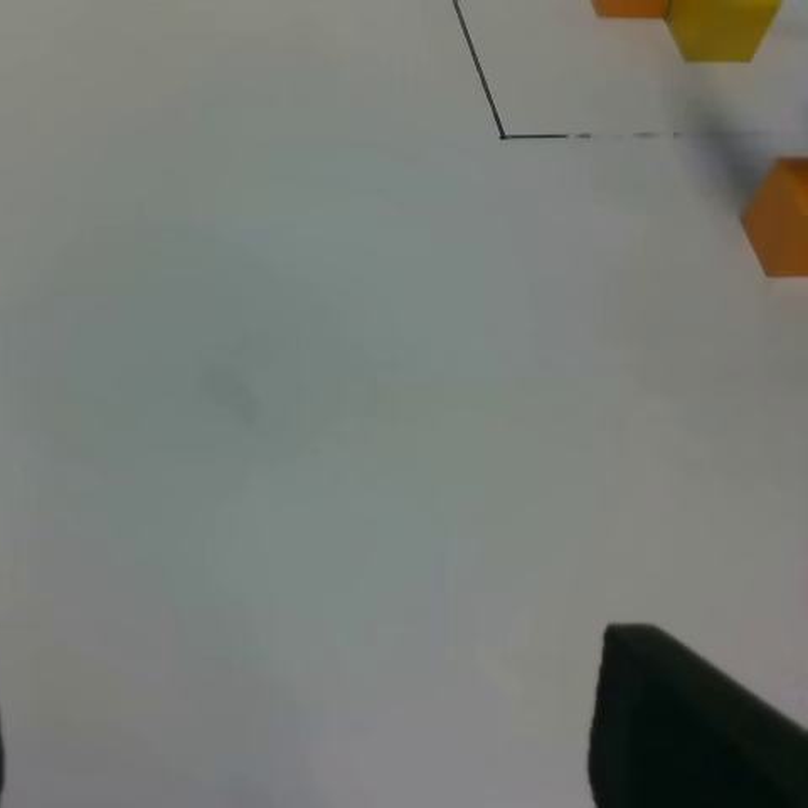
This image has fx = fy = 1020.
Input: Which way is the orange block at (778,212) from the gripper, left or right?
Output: right
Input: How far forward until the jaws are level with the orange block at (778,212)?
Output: 361 mm
